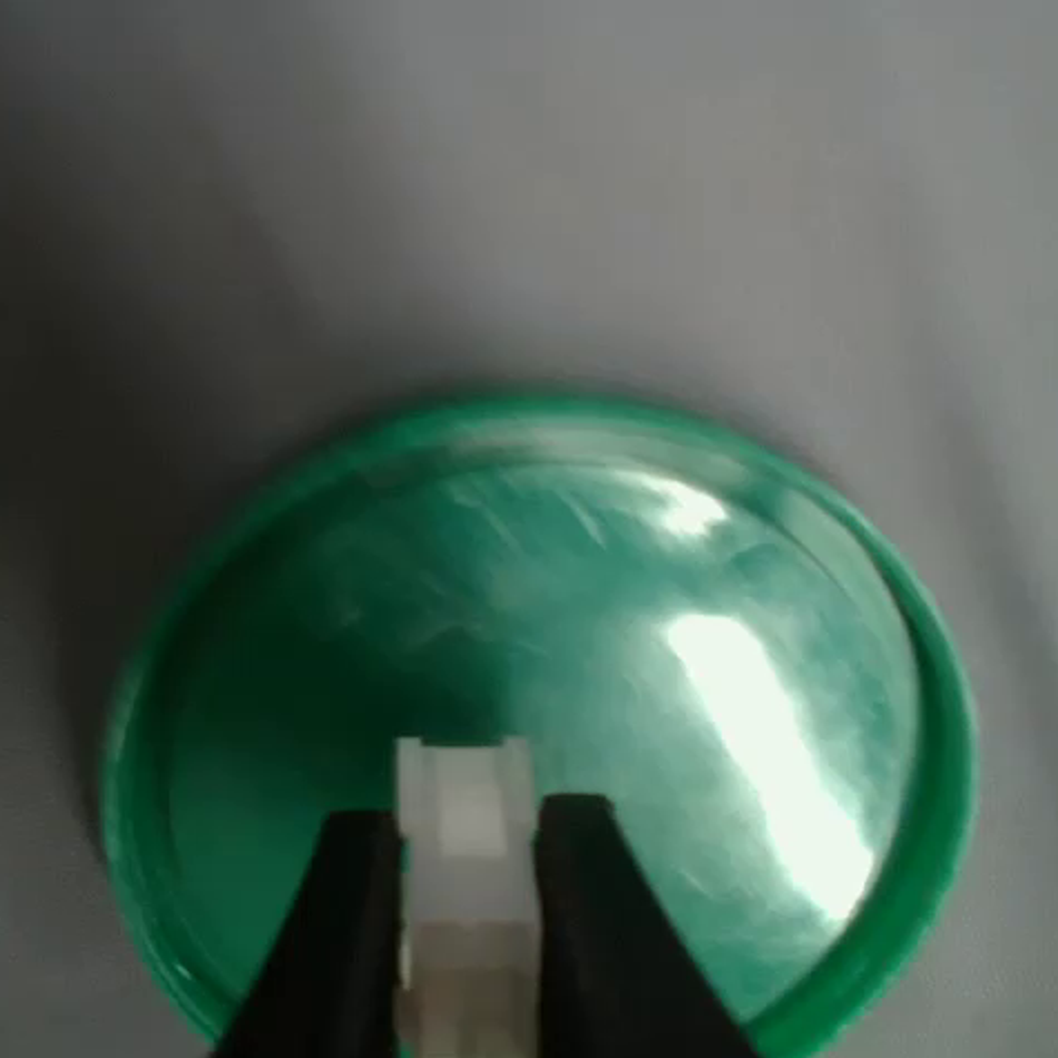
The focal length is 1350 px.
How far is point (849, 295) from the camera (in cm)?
12.7
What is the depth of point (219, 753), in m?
0.141
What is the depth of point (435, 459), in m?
0.129
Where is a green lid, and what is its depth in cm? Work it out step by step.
Pixel: (802, 978)
Edge pixels: (119, 704), (971, 745)
Apparent span = √((971 - 119)² + (745 - 704)²) = 853 px
Actual span ≈ 8.8 cm
Depth = focal length · actual span / apparent span = 1350 · 8.8 / 853 = 13.9 cm
